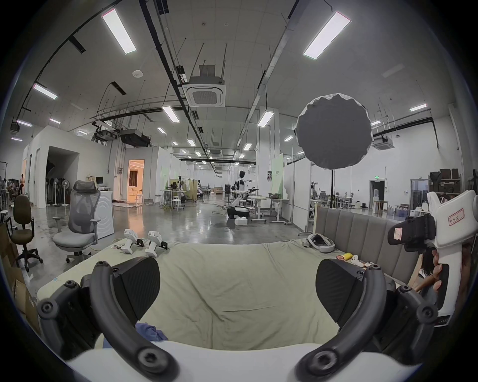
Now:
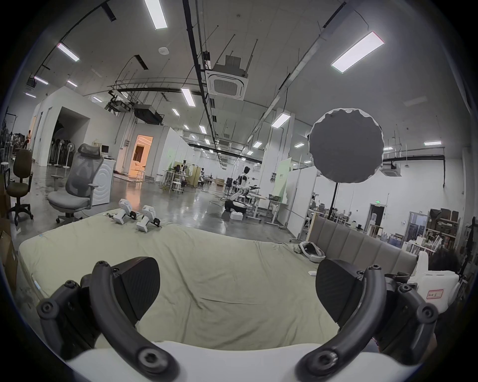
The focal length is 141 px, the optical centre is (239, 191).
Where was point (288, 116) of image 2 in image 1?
[272, 113]
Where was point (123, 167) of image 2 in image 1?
[121, 194]
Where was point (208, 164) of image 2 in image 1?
[203, 175]
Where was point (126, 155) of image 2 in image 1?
[121, 182]
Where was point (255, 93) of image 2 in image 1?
[235, 97]
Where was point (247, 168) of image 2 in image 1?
[242, 172]
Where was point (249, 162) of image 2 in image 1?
[243, 165]
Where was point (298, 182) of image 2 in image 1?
[294, 175]
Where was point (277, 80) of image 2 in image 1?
[253, 79]
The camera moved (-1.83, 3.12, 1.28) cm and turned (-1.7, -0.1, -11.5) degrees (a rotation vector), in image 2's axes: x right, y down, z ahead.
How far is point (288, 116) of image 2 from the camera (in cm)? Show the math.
Match in image 1: (272, 113)
Lens distortion: too large to triangulate
Depth ≈ 391.7 cm
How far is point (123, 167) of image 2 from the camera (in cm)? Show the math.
Match in image 1: (121, 194)
Lens distortion: too large to triangulate
Depth ≈ 583.9 cm
